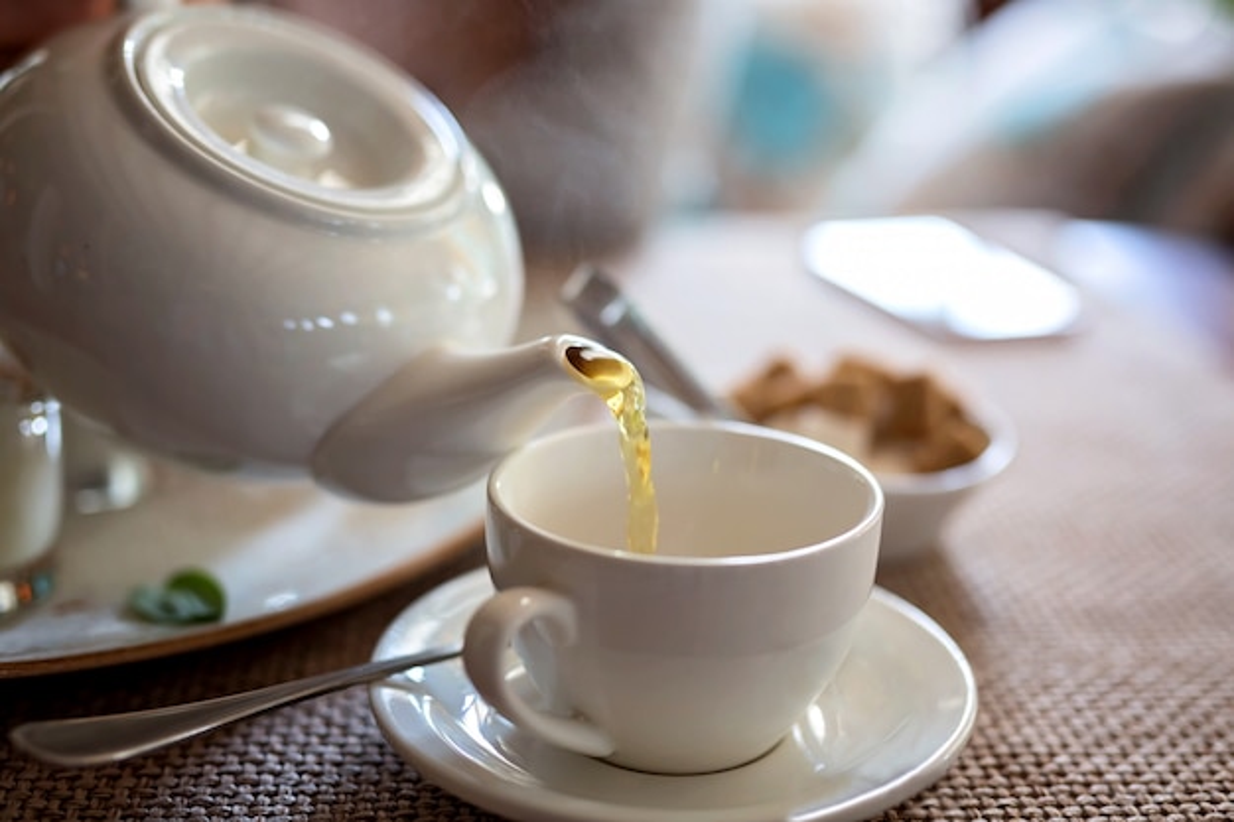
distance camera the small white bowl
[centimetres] 63.3cm
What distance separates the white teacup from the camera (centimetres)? 47.0cm
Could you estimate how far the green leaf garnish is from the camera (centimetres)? 57.5cm
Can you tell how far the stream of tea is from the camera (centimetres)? 54.0cm
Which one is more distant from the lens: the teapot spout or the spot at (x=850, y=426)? the spot at (x=850, y=426)
